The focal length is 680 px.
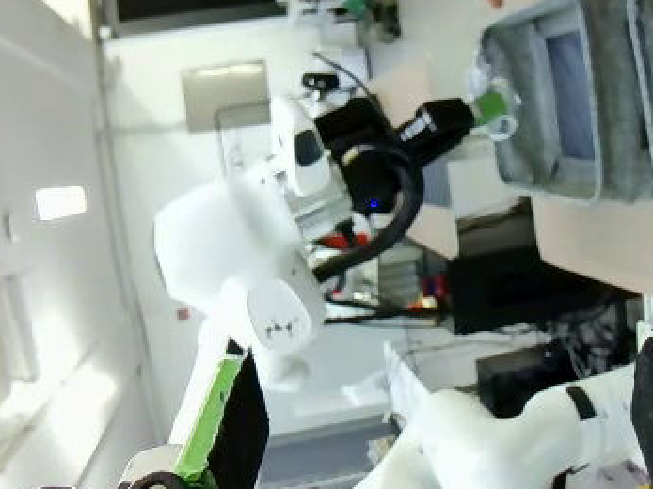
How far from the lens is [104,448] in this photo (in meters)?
4.121

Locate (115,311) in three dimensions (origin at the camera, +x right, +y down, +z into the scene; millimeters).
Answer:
(-1649, 535, 5238)

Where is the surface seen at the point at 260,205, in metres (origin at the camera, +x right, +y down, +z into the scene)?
(-0.056, -0.032, 0.583)

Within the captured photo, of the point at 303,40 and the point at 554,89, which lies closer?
the point at 554,89

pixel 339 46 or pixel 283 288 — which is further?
pixel 339 46

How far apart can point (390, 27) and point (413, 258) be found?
3.056 m

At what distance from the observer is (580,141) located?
0.822m

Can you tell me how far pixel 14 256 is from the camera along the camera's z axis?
3.424 metres

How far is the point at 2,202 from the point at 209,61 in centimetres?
302.1

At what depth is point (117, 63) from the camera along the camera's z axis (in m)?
5.951

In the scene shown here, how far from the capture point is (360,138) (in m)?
0.602

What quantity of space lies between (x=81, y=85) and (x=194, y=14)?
127.3cm

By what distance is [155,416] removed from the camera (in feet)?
18.597

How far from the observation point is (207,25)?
5976 mm

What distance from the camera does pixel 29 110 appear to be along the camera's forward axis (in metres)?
4.037

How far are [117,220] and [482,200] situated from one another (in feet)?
11.690

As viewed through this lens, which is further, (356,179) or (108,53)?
(108,53)

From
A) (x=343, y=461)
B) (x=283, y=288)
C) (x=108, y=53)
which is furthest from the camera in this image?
(x=108, y=53)

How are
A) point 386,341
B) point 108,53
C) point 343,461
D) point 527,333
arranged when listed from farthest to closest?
point 108,53 > point 343,461 > point 527,333 > point 386,341

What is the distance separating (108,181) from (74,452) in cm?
276.8

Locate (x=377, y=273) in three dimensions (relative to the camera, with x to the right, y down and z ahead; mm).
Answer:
(166, 98, 2281)

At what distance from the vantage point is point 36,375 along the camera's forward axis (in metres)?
3.311

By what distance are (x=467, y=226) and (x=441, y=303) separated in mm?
247
